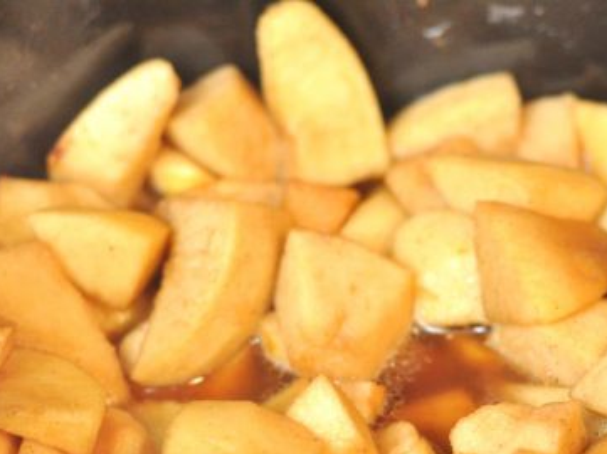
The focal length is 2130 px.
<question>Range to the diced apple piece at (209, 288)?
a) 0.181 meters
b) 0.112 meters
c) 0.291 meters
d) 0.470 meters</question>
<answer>d</answer>
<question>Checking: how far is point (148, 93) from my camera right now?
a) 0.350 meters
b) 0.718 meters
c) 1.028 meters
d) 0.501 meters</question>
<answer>d</answer>
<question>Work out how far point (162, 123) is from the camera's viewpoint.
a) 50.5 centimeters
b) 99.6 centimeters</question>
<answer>a</answer>
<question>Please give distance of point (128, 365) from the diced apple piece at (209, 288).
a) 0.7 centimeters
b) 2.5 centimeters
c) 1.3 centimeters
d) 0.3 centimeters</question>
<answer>b</answer>
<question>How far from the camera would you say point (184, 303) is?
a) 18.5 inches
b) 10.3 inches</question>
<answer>a</answer>
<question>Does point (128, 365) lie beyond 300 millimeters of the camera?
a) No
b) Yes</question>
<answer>b</answer>
